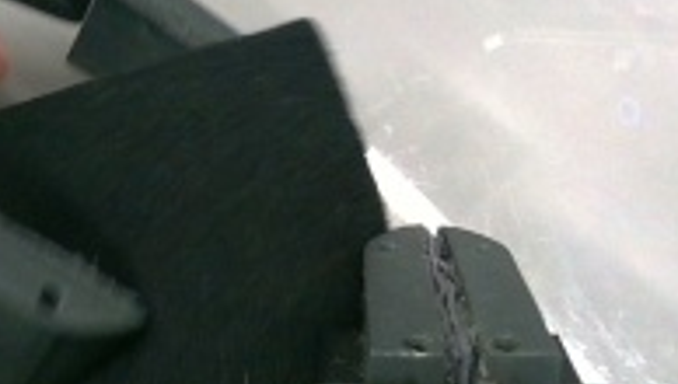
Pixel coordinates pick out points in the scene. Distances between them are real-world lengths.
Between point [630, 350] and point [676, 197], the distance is 1.2 in.
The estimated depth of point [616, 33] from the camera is 6.2 in.
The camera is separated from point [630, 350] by 4.8 in.
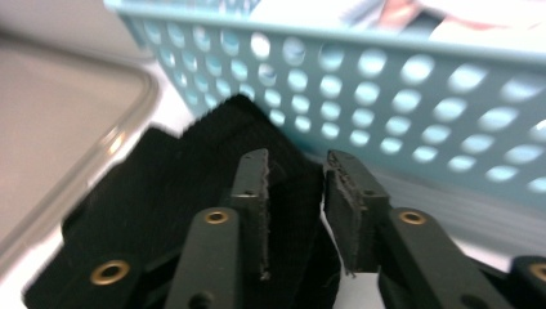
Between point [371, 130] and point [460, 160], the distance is 1.5 in.
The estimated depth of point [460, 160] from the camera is 4.7 in.
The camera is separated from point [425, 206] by 5.4 in.
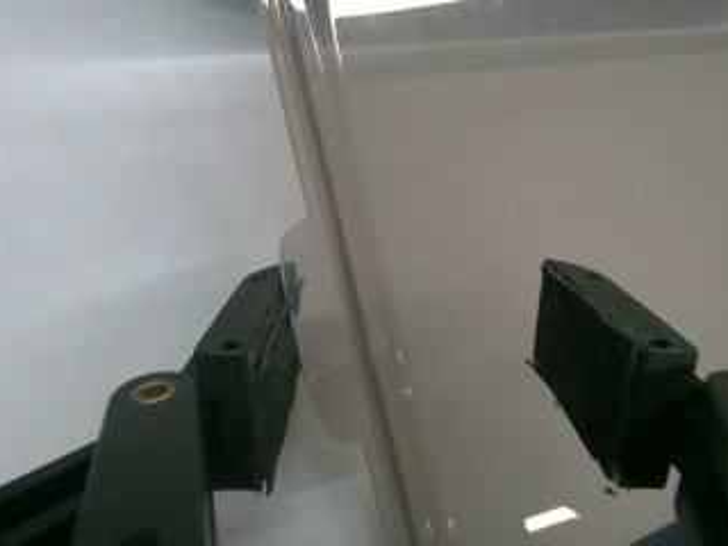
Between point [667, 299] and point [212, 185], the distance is 5.3 in.
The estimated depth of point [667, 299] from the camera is 5.7 in.
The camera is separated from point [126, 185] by 4.9 in.
